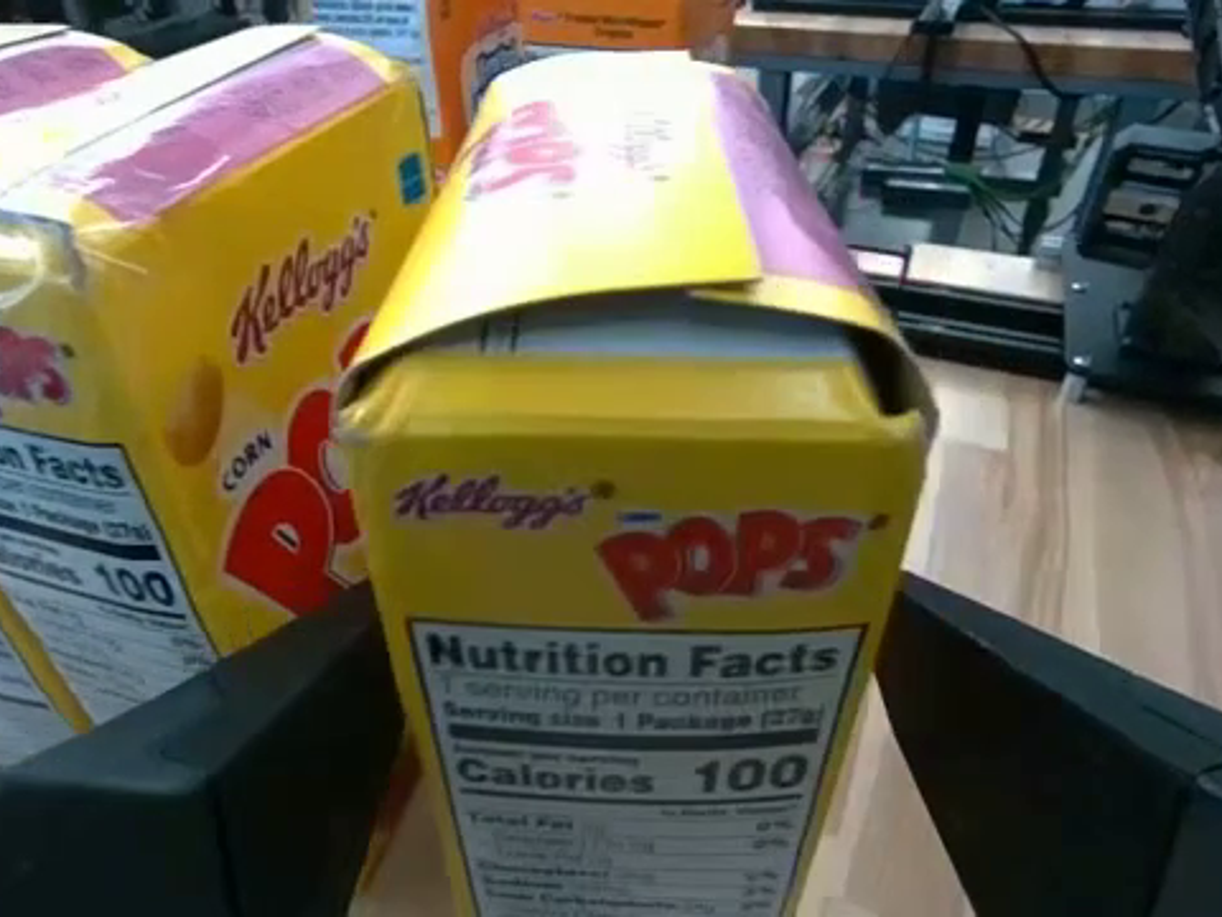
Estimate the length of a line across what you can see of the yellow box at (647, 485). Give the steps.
True size ~ 4.3 cm
Opposite edges: (355, 485), (920, 485)
Size in pixels = 920 - 355 = 565 px
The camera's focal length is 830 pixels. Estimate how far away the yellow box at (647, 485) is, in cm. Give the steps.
Distance from the camera = focal length * true size / size in pixels = 830 * 4.3 / 565 = 6.3 cm
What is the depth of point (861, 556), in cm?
6.6
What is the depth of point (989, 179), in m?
2.58
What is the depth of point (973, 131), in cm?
280.0
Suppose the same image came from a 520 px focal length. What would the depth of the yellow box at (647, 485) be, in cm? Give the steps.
Distance from the camera = focal length * true size / size in pixels = 520 * 4.3 / 565 = 4.0 cm
